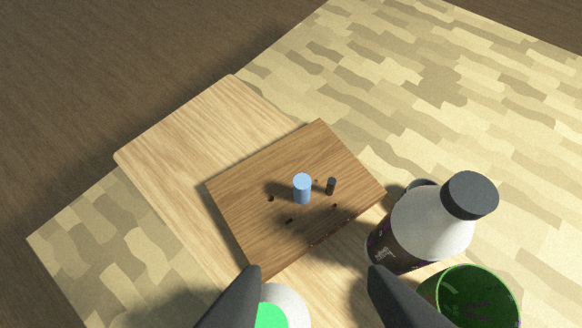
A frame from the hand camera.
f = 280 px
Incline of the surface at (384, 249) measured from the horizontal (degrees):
90
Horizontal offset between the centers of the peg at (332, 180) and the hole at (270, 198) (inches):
3
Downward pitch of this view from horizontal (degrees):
62
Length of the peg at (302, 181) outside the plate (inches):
2
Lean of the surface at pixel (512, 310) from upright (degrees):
2
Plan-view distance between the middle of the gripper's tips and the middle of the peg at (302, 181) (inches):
5
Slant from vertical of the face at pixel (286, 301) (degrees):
29
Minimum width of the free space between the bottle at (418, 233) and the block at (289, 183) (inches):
1
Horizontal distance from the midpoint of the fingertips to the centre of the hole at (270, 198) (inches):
5
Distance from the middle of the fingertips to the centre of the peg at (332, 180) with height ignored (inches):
5
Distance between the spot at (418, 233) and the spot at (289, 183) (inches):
7
